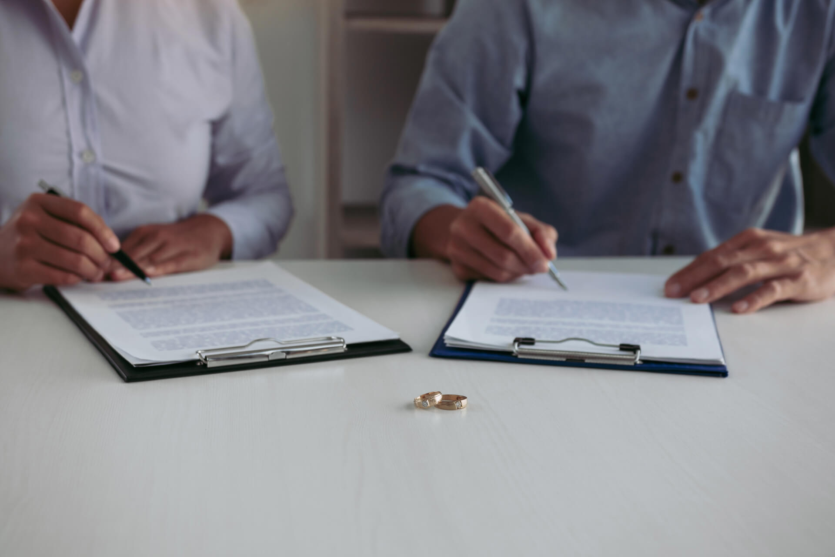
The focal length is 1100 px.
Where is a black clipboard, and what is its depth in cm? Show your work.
Pixel: (201, 367)
Endpoints: (43, 291), (407, 351)
Span in pixels = sqrt((407 - 43)^2 + (351 - 291)^2) = 369 px
True span ≈ 27.6 cm
Distance = focal length * true span / span in pixels = 1100 * 27.6 / 369 = 82.3 cm
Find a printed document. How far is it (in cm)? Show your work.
Pixel: (214, 312)
Endpoints: (78, 312), (394, 332)
Span in pixels = sqrt((394 - 78)^2 + (332 - 312)^2) = 317 px
True span ≈ 26.4 cm
Distance = focal length * true span / span in pixels = 1100 * 26.4 / 317 = 91.6 cm
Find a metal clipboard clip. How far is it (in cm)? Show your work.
Pixel: (271, 351)
Endpoints: (198, 358), (344, 343)
Span in pixels = sqrt((344 - 198)^2 + (358 - 343)^2) = 147 px
True span ≈ 10.8 cm
Distance = focal length * true span / span in pixels = 1100 * 10.8 / 147 = 80.8 cm
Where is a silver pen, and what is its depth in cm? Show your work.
Pixel: (509, 209)
Endpoints: (478, 167), (567, 289)
Span in pixels = sqrt((567 - 478)^2 + (289 - 167)^2) = 151 px
True span ≈ 14.3 cm
Distance = focal length * true span / span in pixels = 1100 * 14.3 / 151 = 104.2 cm
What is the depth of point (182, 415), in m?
0.730
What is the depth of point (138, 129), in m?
1.307
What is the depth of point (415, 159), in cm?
135.8
